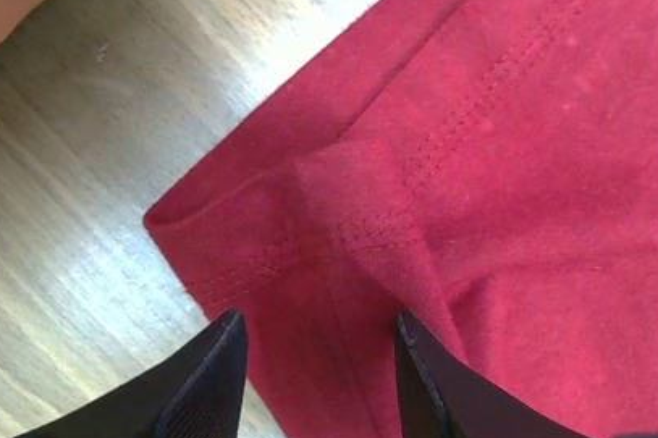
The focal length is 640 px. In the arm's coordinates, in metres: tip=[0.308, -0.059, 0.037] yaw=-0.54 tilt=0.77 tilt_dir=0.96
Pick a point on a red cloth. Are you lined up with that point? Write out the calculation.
Red cloth: at (574, 151)
Spot straight below the gripper: (315, 313)
Error right in the image ≈ 0.071 m
Error up in the image ≈ 0.041 m
Image right, in the arm's axes = (cos(yaw), sin(yaw)) = (cos(-0.54), sin(-0.54)) = (0.858, -0.514)
Image up, in the arm's axes = (-sin(yaw), cos(yaw)) = (0.514, 0.858)
Move = error right * image right + error up * image up = 0.071 * (0.858, -0.514) + 0.041 * (0.514, 0.858) = (0.082, -0.001) m
Goal = tip + move = (0.308, -0.059) + (0.082, -0.001) = (0.390, -0.060) m
Distance to move = sqrt(0.082^2 + (-0.001)^2) = 0.082 m
Lined up (within 0.02 m)? 0.082 >= 0.02, so no
